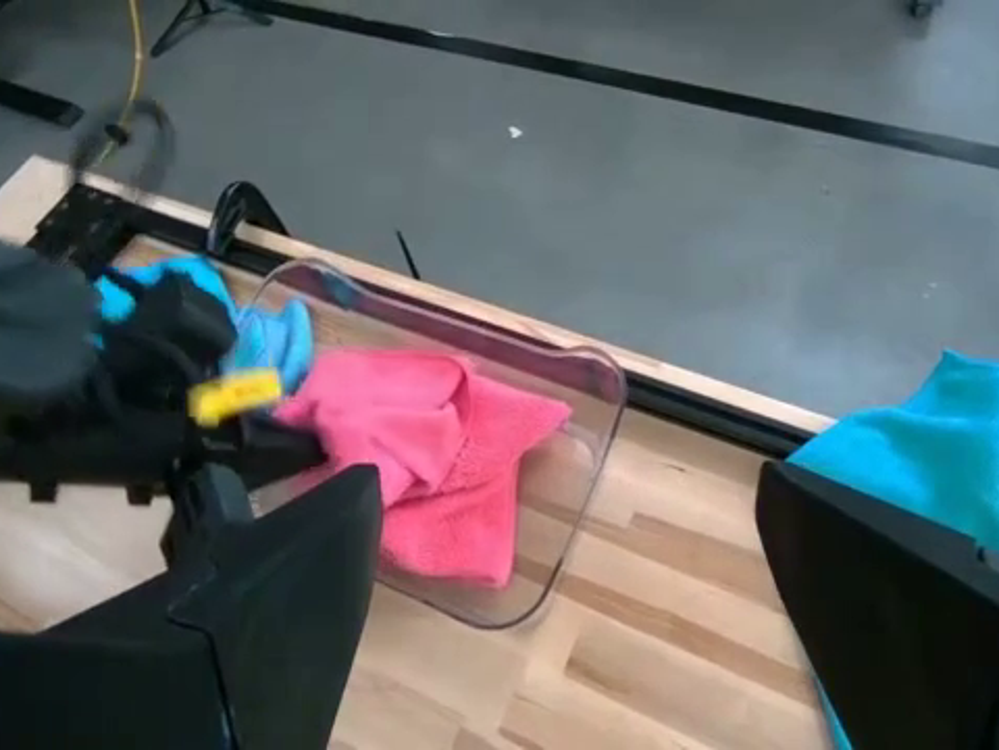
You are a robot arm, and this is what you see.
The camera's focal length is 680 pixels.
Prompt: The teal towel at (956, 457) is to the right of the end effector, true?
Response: yes

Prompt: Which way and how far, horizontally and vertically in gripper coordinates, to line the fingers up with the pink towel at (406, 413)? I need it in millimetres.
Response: left by 80 millimetres, then down by 120 millimetres

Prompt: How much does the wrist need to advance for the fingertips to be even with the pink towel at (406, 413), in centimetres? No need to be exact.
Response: 30 centimetres

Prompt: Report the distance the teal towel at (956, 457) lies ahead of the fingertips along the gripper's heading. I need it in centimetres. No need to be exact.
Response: 27 centimetres

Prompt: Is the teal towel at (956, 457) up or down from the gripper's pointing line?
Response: down

